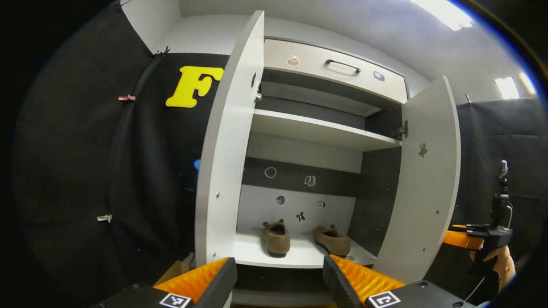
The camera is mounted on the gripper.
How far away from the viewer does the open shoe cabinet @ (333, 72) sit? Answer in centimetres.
49
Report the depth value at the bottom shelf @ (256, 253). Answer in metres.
0.46
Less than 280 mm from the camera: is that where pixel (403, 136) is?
No.
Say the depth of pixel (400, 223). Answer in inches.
15
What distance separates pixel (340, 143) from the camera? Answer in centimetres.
68
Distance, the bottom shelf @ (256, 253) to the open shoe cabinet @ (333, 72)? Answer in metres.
0.67
